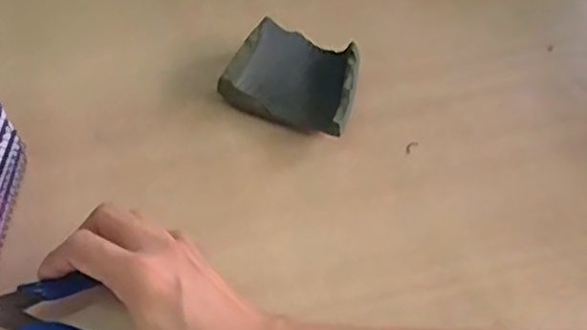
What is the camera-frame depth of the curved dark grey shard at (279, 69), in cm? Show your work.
Edges: (230, 61), (354, 97)
Physical size across the view: about 9.2 cm
Size in pixels = sqrt((354 - 230)^2 + (97 - 61)^2) = 129 px
Focal length: about 650 px
Depth = focal length * physical size / size in pixels = 650 * 9.2 / 129 = 46.4 cm
